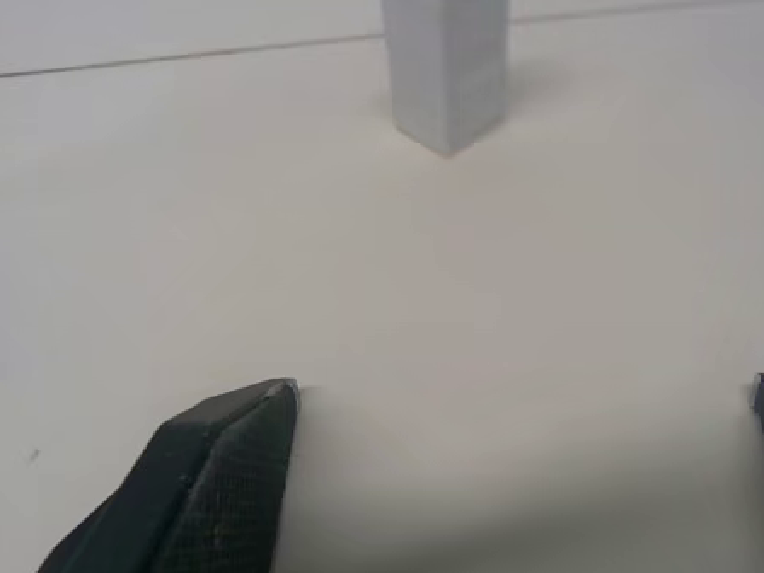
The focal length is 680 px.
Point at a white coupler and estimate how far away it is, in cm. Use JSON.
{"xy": [445, 45], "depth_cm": 12.0}
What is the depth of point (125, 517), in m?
0.063
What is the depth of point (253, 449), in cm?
8.2
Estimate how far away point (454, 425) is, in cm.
10.0
